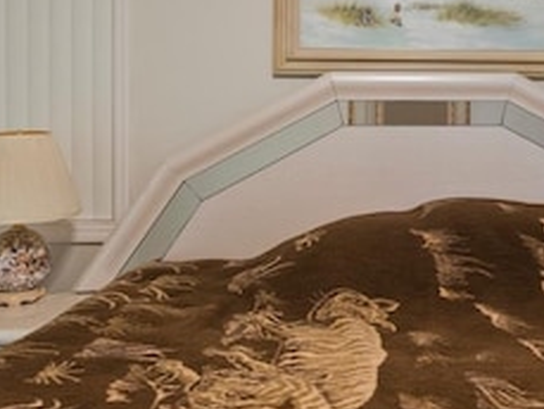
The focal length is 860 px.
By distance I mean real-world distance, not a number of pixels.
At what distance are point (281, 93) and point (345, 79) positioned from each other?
307 mm

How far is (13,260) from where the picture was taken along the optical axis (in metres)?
2.76

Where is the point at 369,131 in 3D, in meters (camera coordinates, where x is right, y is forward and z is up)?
(0.31, 2.69, 0.23)

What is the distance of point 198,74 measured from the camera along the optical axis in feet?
9.74

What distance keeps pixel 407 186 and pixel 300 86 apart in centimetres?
51

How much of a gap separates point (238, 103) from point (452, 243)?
106 cm

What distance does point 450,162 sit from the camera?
8.68 ft

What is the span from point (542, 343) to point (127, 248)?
151 centimetres

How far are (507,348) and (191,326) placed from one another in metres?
0.68

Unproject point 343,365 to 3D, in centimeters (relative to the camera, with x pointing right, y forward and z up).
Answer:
(13, 160, -29)

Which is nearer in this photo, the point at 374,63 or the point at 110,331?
the point at 110,331

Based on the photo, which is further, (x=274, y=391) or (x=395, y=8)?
(x=395, y=8)

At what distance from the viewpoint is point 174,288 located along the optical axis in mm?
2319

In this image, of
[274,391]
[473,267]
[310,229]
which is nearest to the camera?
[274,391]

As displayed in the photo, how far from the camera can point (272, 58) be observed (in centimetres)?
291

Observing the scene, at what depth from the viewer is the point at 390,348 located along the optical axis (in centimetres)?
171

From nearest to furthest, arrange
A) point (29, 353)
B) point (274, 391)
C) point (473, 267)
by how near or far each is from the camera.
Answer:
point (274, 391)
point (29, 353)
point (473, 267)

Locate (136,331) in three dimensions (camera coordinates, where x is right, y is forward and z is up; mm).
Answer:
(-269, 1899, -258)

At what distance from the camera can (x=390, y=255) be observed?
2.18m

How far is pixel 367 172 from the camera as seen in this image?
2690mm

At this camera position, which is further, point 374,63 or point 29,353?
point 374,63

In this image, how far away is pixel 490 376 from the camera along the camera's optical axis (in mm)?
1479

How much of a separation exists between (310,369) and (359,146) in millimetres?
1228
